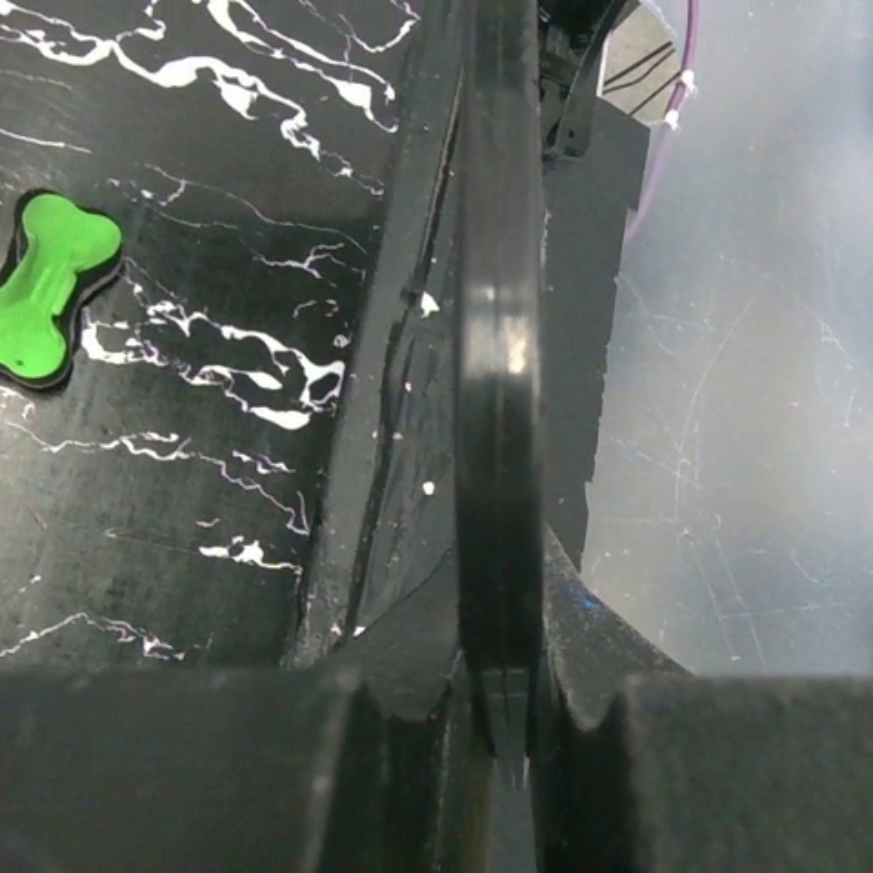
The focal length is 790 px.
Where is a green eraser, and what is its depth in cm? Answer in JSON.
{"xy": [17, 335], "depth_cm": 29.6}
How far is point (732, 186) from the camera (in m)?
0.55
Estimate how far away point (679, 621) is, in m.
0.46
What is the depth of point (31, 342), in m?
0.30
